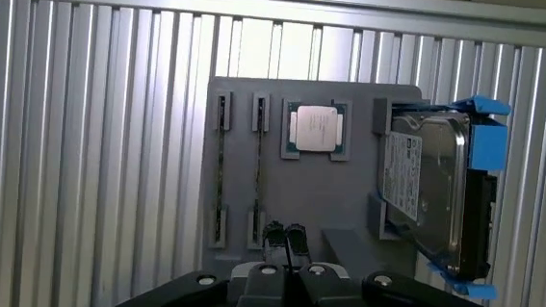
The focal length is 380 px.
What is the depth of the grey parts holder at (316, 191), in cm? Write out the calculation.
True size ≈ 16.8 cm
Edges: (203, 175), (376, 181)
Size in pixels = √((376 − 203)² + (181 − 175)²) = 173 px
Distance from the camera = focal length × true size ÷ size in pixels = 380 × 16.8 ÷ 173 = 36.9 cm
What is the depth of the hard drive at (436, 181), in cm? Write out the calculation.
True size ≈ 9.9 cm
Edges: (430, 259), (443, 111)
Size in pixels = √((443 − 430)² + (259 − 111)²) = 149 px
Distance from the camera = focal length × true size ÷ size in pixels = 380 × 9.9 ÷ 149 = 25.2 cm
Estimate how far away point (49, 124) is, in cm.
37.2
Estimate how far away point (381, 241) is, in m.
0.370
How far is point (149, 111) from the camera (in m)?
0.374
